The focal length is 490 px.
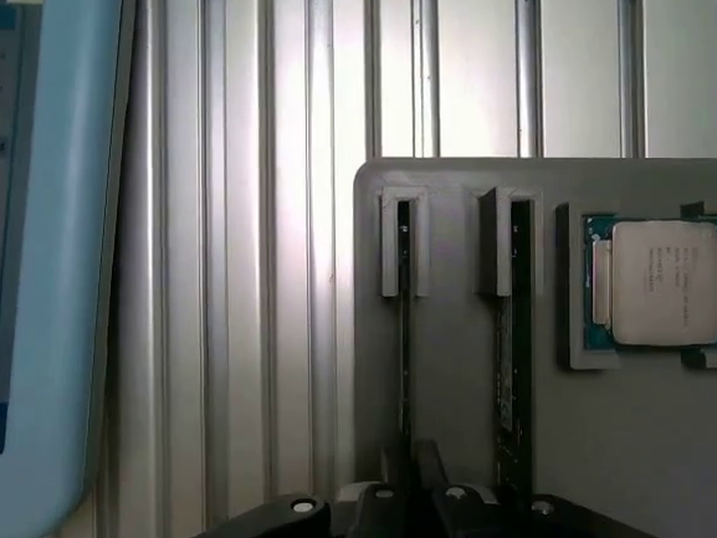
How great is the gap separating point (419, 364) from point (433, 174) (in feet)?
0.224

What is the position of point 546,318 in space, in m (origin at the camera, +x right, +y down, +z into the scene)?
(0.067, 0.018, 0.173)

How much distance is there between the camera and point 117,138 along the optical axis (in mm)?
162

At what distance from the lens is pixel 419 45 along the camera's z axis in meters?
0.186

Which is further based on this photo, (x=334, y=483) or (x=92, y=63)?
(x=334, y=483)

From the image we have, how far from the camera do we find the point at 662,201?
0.173 metres

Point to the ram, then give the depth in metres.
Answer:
[406,329], 0.170 metres

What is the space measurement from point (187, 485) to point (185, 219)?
0.099m

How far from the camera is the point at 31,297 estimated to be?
147 millimetres

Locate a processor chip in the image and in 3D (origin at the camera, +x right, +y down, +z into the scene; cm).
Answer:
(666, 280), at (10.3, 0.4, 15.9)

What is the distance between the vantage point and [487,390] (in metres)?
0.173

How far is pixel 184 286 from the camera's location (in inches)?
7.22

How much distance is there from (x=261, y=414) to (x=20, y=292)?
0.286ft

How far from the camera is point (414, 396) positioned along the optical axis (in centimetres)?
17.3

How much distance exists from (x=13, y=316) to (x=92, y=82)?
7.5 centimetres

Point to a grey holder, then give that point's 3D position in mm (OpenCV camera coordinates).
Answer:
[459,393], at (36, 44, 173)

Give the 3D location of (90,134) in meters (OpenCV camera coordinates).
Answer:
(-0.082, -0.041, 0.152)

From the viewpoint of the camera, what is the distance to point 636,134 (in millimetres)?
182

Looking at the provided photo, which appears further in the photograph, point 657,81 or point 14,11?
point 657,81
